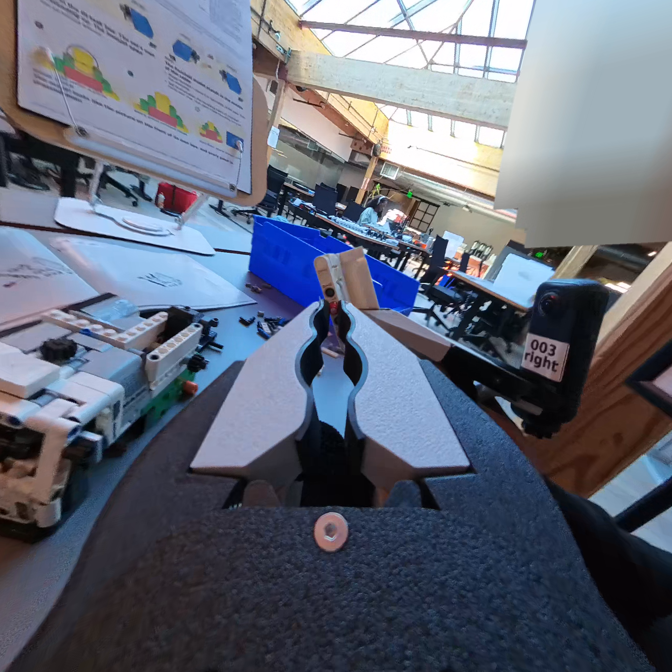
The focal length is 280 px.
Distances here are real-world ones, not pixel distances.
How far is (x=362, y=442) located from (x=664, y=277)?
74.7 cm

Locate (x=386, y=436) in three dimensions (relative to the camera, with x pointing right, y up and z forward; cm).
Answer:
(1.3, -2.5, 7.1)

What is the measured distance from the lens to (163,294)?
0.336 meters

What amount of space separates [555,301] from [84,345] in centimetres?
31.3

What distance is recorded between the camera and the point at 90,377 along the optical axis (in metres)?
0.138

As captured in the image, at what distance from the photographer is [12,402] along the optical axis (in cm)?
11.4

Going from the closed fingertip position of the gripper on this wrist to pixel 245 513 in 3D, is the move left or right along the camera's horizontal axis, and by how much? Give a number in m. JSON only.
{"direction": "left", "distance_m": 0.017}

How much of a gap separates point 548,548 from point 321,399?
0.831ft

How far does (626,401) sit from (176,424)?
30.98 inches

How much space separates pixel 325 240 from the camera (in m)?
0.668

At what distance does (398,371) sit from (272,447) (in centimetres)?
4.6

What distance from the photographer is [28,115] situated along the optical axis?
32.4 centimetres

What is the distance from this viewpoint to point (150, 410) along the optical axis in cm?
18.8

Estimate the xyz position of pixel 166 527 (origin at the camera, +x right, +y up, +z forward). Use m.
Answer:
(-0.032, -0.036, 0.054)

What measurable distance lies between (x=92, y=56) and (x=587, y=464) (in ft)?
3.566

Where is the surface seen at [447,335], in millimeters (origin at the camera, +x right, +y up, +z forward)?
(1388, 11, 3511)

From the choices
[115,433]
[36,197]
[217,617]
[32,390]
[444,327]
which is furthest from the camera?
[444,327]

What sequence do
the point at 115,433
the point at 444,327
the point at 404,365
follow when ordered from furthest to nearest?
the point at 444,327 > the point at 115,433 > the point at 404,365

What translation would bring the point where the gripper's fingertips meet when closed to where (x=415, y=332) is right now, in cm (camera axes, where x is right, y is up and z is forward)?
(5.3, -1.2, 3.5)

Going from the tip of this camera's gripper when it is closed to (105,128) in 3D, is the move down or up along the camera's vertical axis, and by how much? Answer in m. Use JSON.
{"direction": "up", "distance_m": 0.257}

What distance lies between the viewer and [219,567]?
4.5 centimetres

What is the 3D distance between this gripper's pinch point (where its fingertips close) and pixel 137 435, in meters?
0.159

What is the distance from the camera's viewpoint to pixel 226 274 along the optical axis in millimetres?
488

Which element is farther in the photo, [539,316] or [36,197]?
[36,197]

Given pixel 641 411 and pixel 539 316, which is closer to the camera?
pixel 539 316

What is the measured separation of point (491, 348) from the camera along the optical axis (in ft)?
11.095
